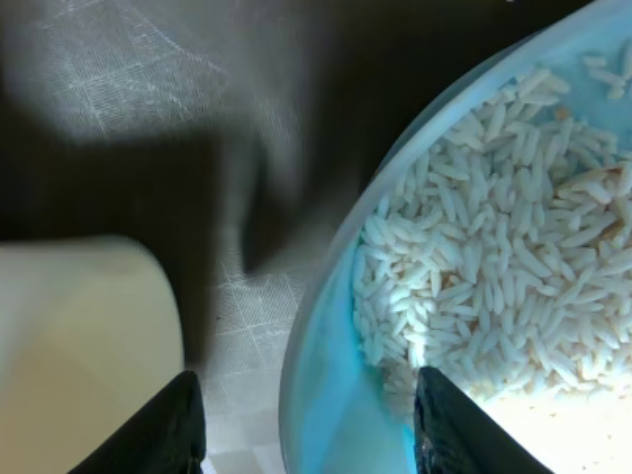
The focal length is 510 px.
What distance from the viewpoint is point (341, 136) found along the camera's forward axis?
10.0cm

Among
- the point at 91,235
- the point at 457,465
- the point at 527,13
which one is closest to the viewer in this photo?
the point at 457,465

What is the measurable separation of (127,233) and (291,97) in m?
0.05

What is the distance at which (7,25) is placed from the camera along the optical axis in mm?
92

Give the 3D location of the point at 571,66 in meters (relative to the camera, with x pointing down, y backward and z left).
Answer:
(-0.029, -0.086, -0.043)

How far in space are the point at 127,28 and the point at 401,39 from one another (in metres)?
0.05

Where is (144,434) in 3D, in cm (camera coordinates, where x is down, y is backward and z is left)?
(2.8, -7.1, 2.4)

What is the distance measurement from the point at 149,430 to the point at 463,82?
7.8cm

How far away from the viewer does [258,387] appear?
129mm

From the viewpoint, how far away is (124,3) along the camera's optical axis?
9.0 cm

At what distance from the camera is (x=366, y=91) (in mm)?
96

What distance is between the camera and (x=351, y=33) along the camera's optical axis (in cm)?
9.2

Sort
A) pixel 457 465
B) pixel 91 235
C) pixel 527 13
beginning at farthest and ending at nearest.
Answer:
1. pixel 91 235
2. pixel 527 13
3. pixel 457 465

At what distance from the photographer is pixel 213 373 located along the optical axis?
12.7 centimetres

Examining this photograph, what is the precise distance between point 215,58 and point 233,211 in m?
0.03

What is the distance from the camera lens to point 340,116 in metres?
0.10

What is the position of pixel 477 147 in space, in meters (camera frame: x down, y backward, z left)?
(-0.016, -0.093, -0.029)

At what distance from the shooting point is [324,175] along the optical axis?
104mm

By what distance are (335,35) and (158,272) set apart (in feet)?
0.21

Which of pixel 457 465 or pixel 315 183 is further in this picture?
pixel 315 183

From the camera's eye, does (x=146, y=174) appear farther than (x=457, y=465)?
Yes

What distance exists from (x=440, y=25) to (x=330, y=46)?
2.0cm

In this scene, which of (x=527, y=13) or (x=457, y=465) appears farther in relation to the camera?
(x=527, y=13)
